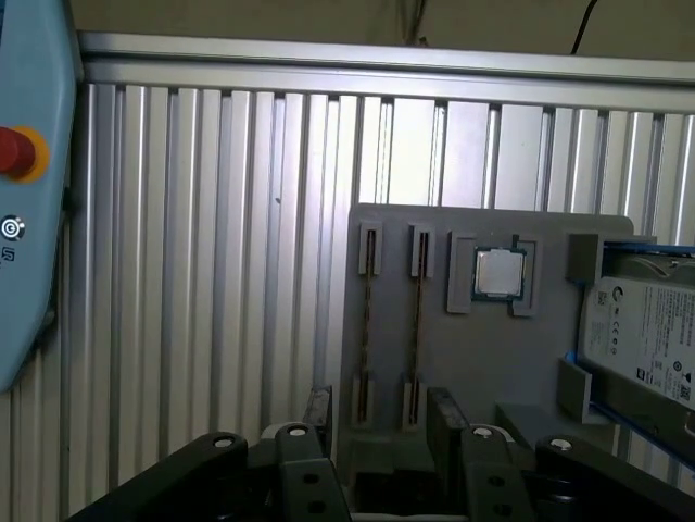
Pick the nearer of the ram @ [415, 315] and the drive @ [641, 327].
The drive
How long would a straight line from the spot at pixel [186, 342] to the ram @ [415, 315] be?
17.4cm
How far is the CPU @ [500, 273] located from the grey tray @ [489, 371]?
7.4cm
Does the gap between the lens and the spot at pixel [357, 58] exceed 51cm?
No
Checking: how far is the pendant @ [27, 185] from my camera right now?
28.1cm
